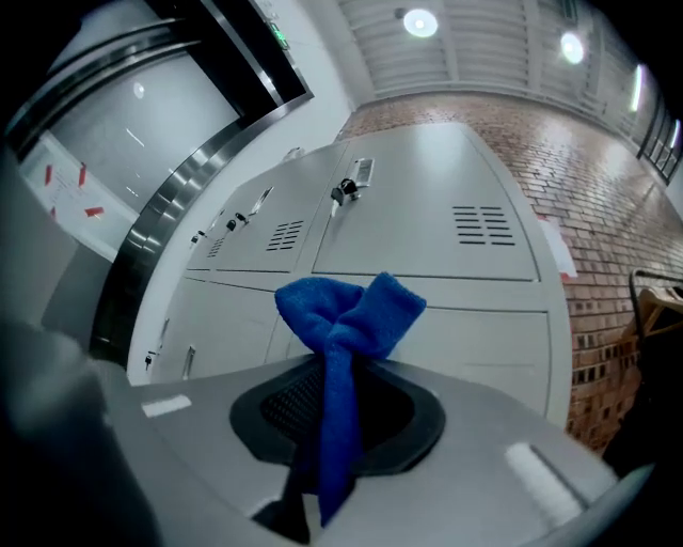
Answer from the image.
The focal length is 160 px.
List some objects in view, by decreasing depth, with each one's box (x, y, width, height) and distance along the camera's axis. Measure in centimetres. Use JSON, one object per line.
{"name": "grey metal locker", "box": [212, 143, 135, 129], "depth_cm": 28.2}
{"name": "grey metal locker", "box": [153, 279, 124, 102], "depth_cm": 23.7}
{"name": "grey metal locker", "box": [314, 124, 224, 157], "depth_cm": 18.4}

